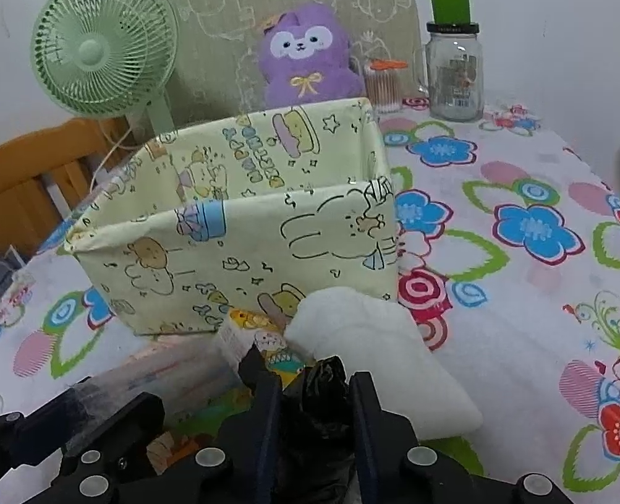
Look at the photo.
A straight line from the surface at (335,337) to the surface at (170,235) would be 104 mm long.
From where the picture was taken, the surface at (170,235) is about 198 mm away.
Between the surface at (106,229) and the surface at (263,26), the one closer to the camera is the surface at (106,229).
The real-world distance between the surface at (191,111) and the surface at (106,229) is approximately 544 mm.
